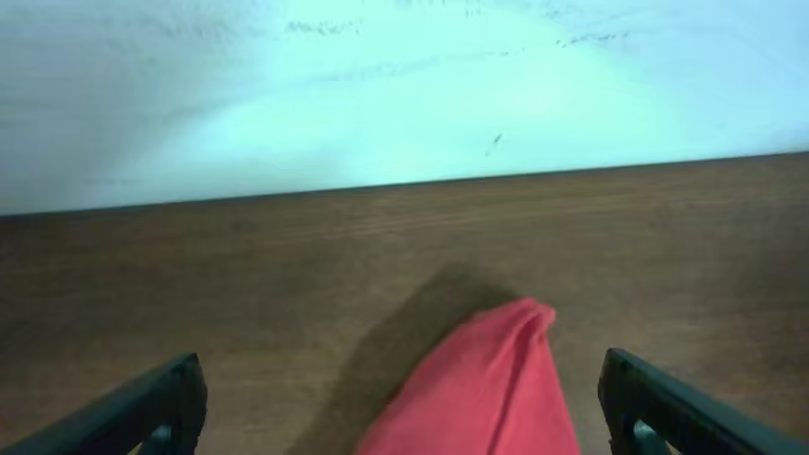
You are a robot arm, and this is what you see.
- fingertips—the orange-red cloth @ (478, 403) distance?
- 9.5 centimetres.
